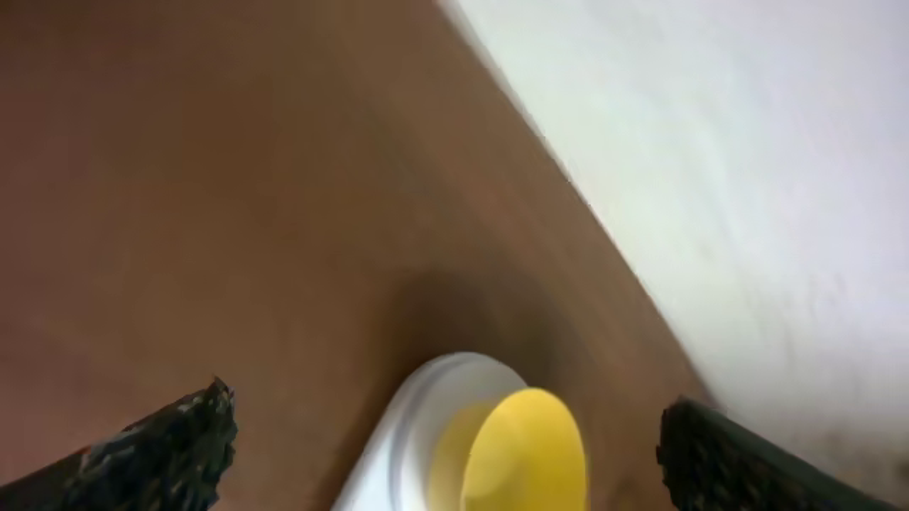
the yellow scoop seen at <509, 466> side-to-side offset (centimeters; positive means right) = 4
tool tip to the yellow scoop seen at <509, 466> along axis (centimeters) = 16
